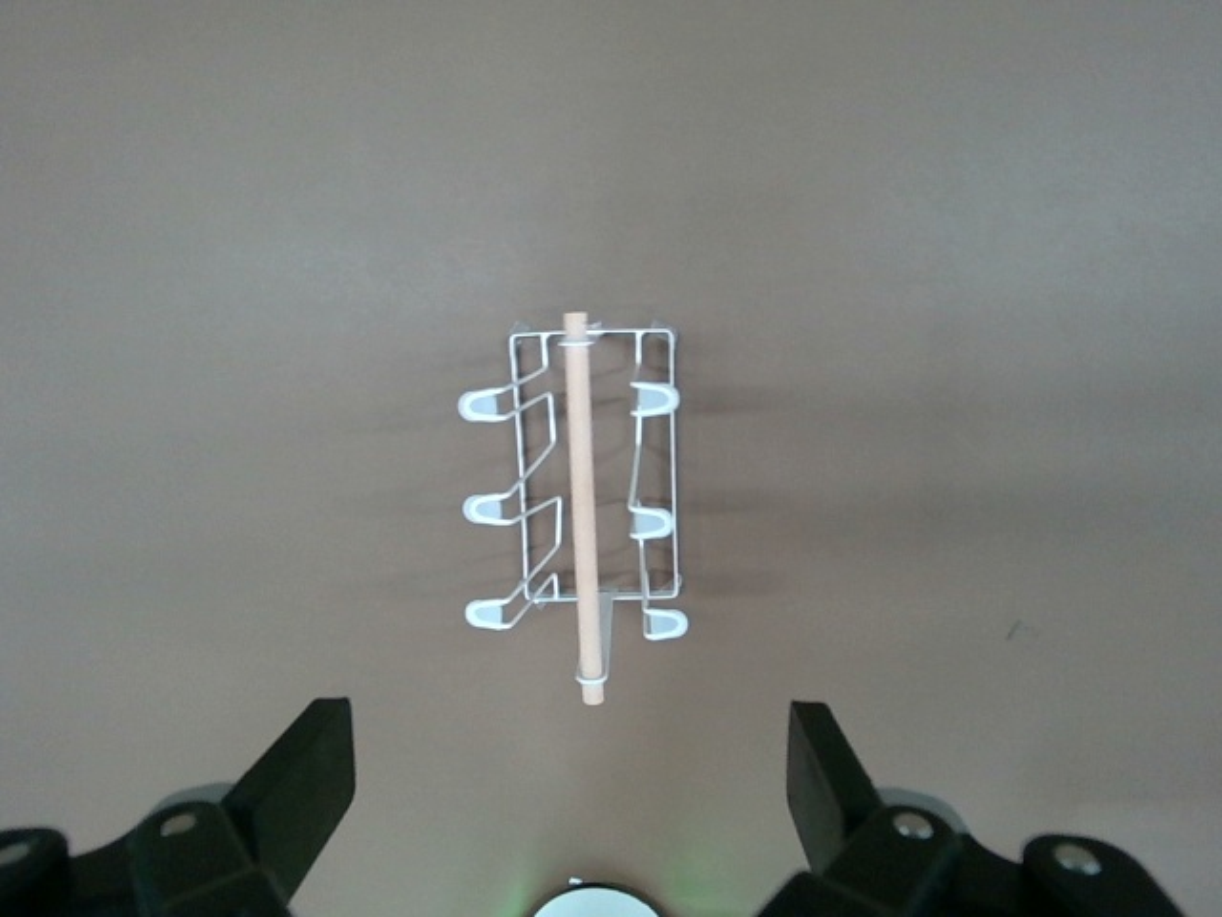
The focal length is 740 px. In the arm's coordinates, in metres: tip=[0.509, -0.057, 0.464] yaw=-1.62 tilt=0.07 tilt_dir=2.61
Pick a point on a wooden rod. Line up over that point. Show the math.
Wooden rod: pixel (575, 319)
Spot straight below the gripper: (624, 455)
Error right in the image ~ -0.022 m
Error up in the image ~ 0.106 m
Image right, in the arm's axes = (cos(yaw), sin(yaw)) = (cos(-1.62), sin(-1.62)) = (-0.049, -0.999)
Image up, in the arm's axes = (-sin(yaw), cos(yaw)) = (0.999, -0.049)
Move = error right * image right + error up * image up = -0.022 * (-0.049, -0.999) + 0.106 * (0.999, -0.049) = (0.107, 0.017) m
Goal = tip + move = (0.509, -0.057) + (0.107, 0.017) = (0.616, -0.040) m
Length of the move = sqrt(0.107**2 + 0.017**2) = 0.108 m
Already lined up (within 0.02 m)? 0.108 >= 0.02, so no
